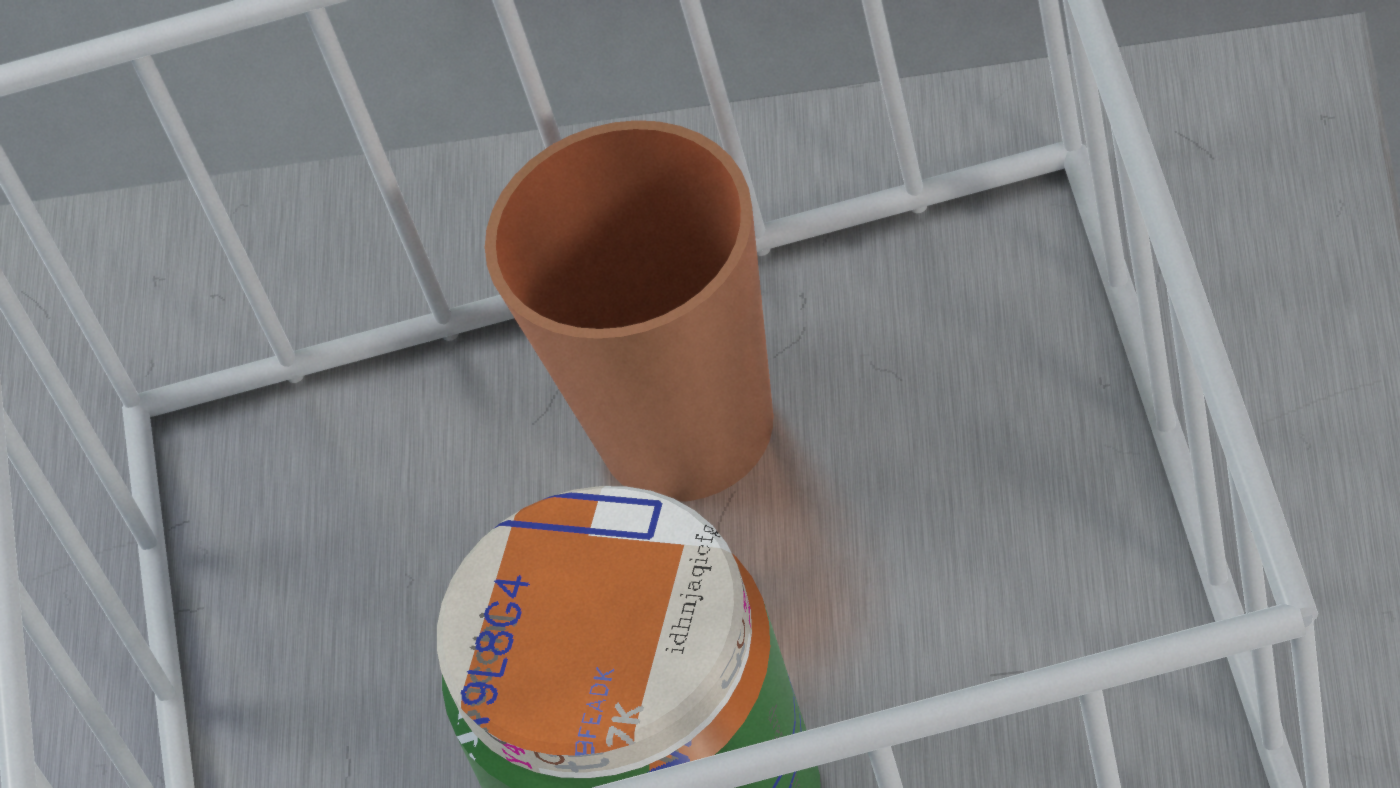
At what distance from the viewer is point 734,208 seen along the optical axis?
949mm

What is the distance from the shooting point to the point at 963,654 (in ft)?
3.121

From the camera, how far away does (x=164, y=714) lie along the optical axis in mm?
978

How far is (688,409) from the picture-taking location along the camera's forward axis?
0.953 m

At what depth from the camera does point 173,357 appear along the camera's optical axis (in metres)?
1.061

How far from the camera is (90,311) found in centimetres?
100.7

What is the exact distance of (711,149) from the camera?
0.945 meters

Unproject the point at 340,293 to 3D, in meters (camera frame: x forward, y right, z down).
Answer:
(1.063, -0.107, -0.030)

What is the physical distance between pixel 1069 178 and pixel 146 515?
0.920ft

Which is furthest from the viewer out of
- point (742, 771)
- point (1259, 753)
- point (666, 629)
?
point (1259, 753)

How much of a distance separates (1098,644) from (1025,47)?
993 millimetres

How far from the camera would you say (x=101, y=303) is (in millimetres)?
1078

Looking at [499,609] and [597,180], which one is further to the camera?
[597,180]

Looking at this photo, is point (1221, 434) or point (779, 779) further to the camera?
point (779, 779)

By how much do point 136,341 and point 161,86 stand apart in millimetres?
145

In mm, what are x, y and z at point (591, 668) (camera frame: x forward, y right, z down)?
(849, -26, 65)

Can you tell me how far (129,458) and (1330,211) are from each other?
0.350 meters
